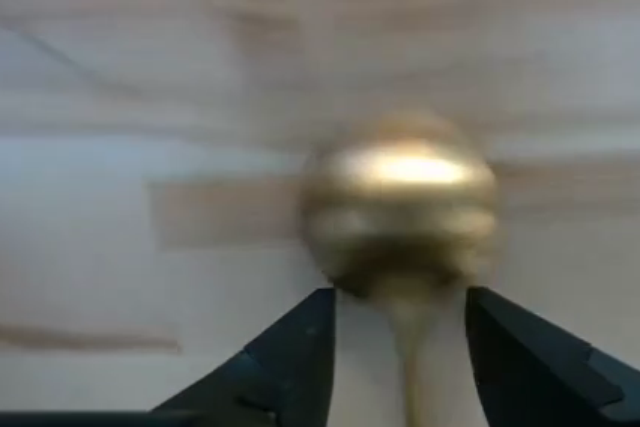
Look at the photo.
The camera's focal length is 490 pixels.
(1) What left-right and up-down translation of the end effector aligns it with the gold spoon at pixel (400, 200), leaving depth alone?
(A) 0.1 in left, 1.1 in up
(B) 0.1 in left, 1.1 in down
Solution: (A) 0.1 in left, 1.1 in up
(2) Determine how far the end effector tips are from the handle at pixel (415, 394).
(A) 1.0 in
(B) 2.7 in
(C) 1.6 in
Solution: (A) 1.0 in
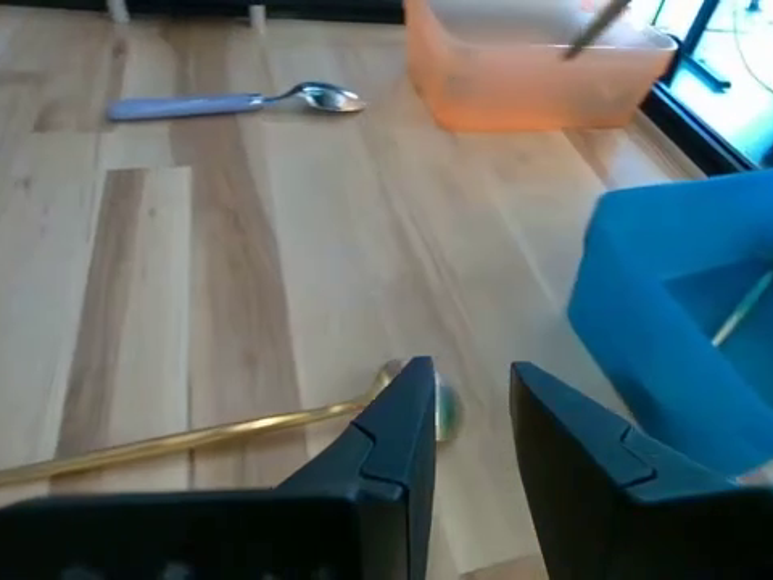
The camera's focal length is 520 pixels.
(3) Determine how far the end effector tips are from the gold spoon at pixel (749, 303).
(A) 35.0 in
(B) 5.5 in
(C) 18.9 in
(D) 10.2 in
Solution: (D) 10.2 in
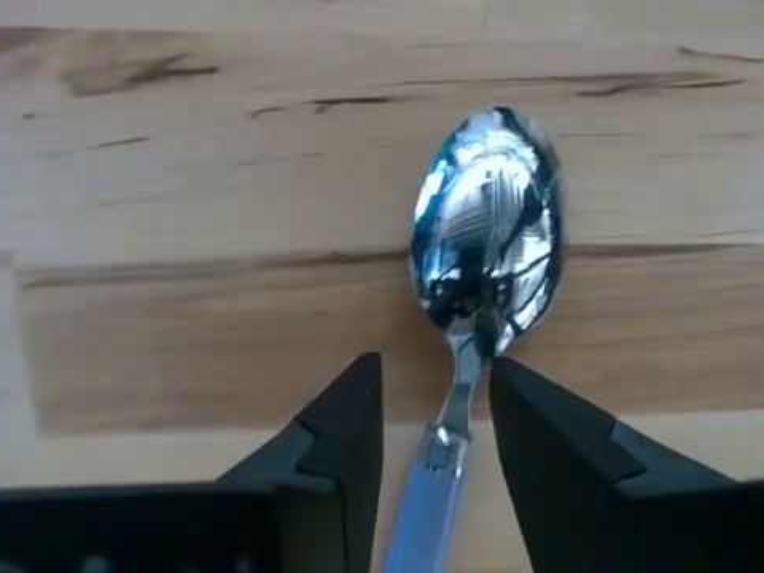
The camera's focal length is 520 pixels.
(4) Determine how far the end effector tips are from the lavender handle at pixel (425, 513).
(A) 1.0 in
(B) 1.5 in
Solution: (B) 1.5 in
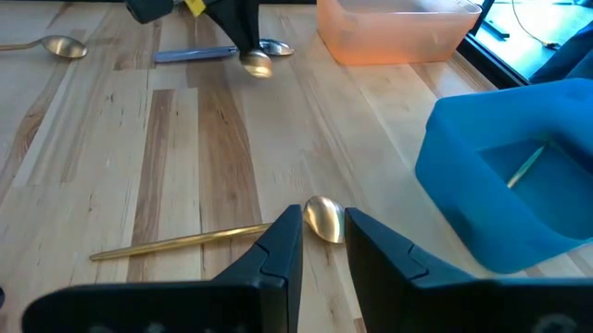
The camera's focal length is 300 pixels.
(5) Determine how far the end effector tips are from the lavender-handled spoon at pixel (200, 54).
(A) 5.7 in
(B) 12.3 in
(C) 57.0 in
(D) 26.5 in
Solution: (B) 12.3 in
